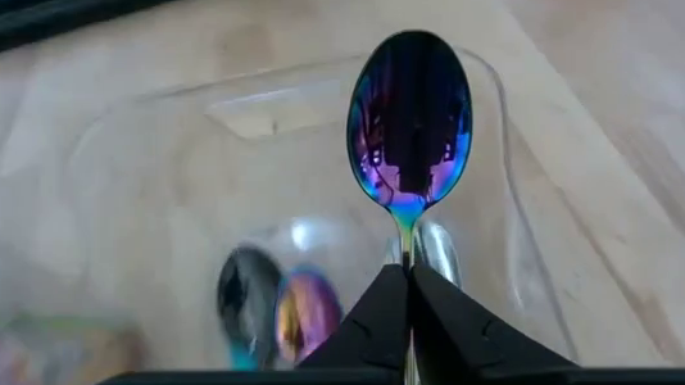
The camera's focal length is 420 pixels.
Need the closer of the spot at <468, 281> and the spot at <262, 48> to the camera.

The spot at <468, 281>.

What is the depth value of the spot at <169, 231>, in cm?

Around 27.4 cm.

i need the depth for the spot at <645, 252>
Answer in cm.

Around 21.3 cm.

How distant is the spot at <169, 231> from the spot at <468, 281>, in cm?

Around 18.9 cm.

How far away does the spot at <616, 126> sit from the point where this was shot, in cm?

Around 25.6 cm.

Find the distance between the spot at <160, 204> and the camera. Answer in cm.

Around 28.7 cm.

Quick one: depth of the spot at <527, 95>, in cm?

Around 28.1 cm.

